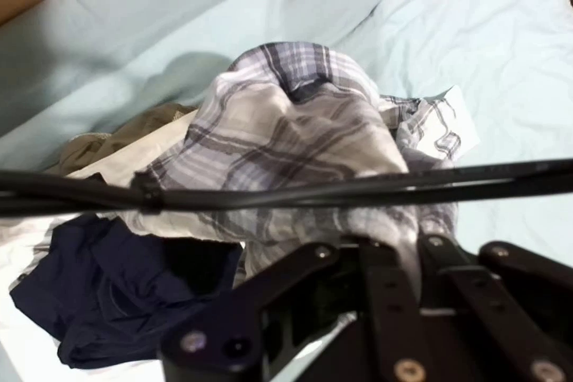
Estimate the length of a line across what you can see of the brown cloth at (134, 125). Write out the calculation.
Real size ≈ 15.9 cm
Edge pixels: (59, 162), (178, 104)
Apparent size = √((178 - 59)² + (162 - 104)²) = 132 px
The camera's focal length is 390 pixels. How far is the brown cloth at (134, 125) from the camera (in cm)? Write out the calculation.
Distance = focal length · real size / apparent size = 390 · 15.9 / 132 = 47.0 cm
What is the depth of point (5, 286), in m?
0.450
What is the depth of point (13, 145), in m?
0.466
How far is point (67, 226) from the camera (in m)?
0.441
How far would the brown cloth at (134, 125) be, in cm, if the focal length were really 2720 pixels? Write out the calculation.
Distance = focal length · real size / apparent size = 2720 · 15.9 / 132 = 327.6 cm
